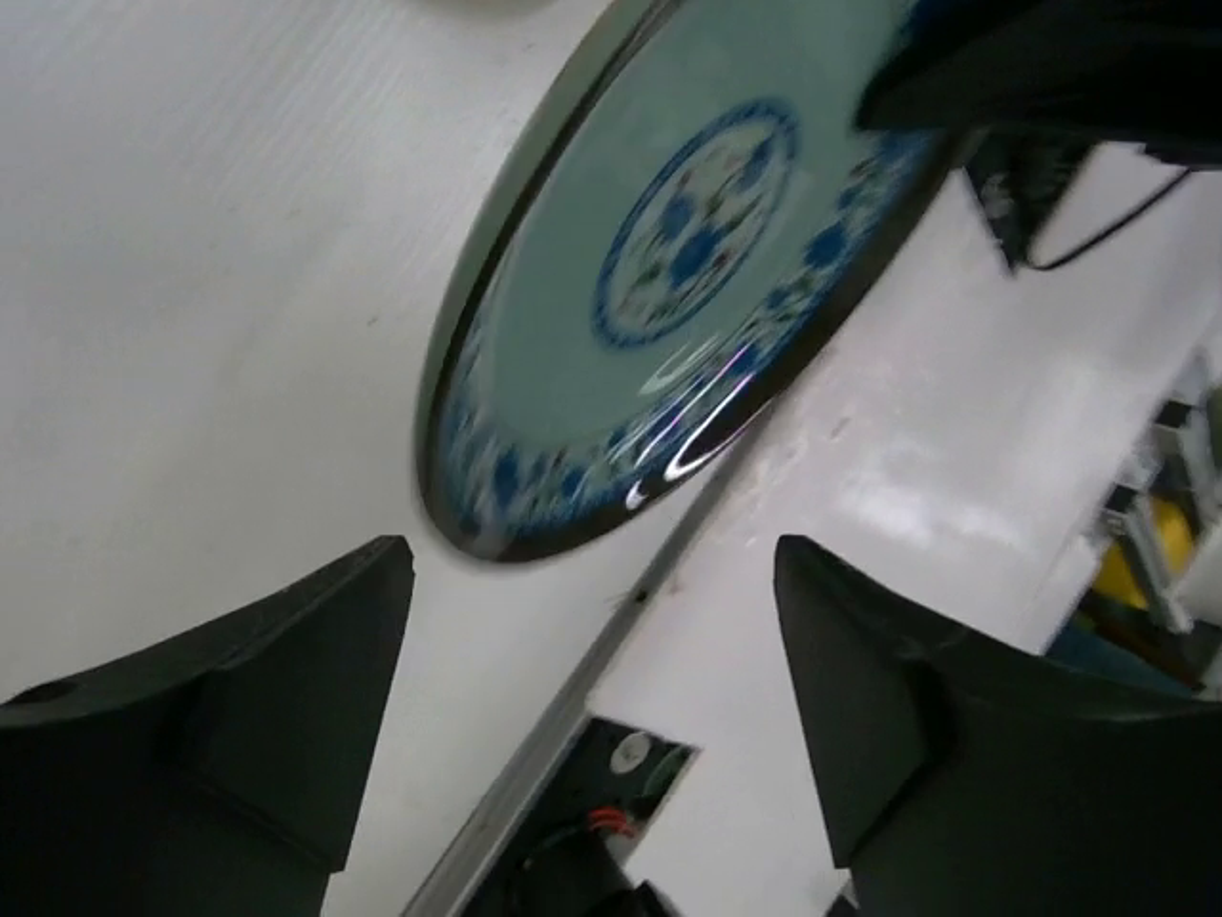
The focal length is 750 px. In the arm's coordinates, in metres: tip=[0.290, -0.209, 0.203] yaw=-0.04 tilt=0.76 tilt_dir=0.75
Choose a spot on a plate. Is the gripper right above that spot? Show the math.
Plate: at (669, 287)
Where the gripper would land: (553, 525)
Offset right in the picture ≈ 0.022 m
Offset up in the picture ≈ 0.049 m
Picture right, in the arm's axes = (cos(yaw), sin(yaw)) = (cos(-0.04), sin(-0.04)) = (0.999, -0.040)
Picture up, in the arm's axes = (-sin(yaw), cos(yaw)) = (0.040, 0.999)
Move = offset right * picture right + offset up * picture up = 0.022 * (0.999, -0.040) + 0.049 * (0.040, 0.999) = (0.024, 0.048) m
New position = tip + move = (0.290, -0.209) + (0.024, 0.048) = (0.314, -0.161) m
Distance to move = sqrt(0.024^2 + 0.048^2) = 0.054 m
Lined up (within 0.02 m)? 0.054 >= 0.02, so no
